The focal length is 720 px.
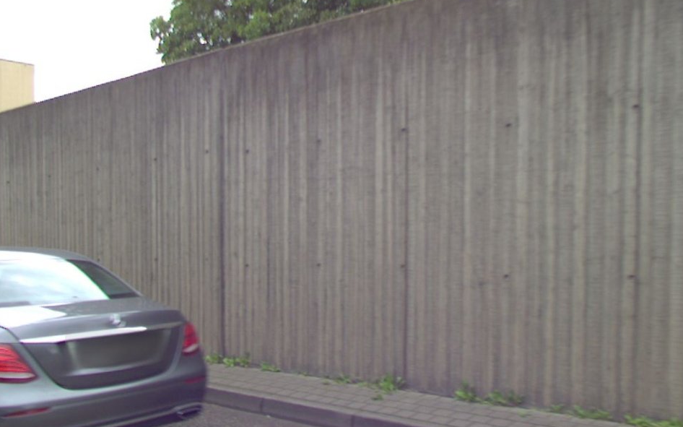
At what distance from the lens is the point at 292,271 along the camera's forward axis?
6.99 meters

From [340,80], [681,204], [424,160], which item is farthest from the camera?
[340,80]

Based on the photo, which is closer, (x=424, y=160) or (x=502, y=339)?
(x=502, y=339)

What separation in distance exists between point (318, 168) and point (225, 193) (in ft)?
4.10

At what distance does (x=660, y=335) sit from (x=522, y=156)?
5.20 feet

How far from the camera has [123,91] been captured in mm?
8734

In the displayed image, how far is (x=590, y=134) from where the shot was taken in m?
5.25

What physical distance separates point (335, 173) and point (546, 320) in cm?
230

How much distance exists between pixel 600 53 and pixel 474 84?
38.5 inches

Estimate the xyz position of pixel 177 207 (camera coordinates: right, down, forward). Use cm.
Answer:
(-187, -6, 809)

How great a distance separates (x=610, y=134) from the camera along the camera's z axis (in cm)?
515

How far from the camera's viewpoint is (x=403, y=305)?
245 inches

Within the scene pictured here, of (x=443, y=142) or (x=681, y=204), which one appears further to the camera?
(x=443, y=142)

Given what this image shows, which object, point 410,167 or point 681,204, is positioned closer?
point 681,204

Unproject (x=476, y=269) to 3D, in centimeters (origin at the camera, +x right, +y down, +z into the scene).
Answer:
(107, 43, 577)

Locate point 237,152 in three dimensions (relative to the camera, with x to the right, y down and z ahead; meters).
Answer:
(-1.07, -0.61, 7.42)

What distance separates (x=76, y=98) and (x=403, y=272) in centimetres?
553

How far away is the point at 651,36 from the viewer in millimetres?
5013

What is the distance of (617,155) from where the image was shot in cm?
515

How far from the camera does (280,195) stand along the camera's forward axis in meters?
7.04

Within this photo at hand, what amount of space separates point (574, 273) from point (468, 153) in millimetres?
1238

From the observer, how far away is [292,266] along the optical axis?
6.99 meters

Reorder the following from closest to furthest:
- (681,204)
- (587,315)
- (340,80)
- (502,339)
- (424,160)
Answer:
(681,204) → (587,315) → (502,339) → (424,160) → (340,80)
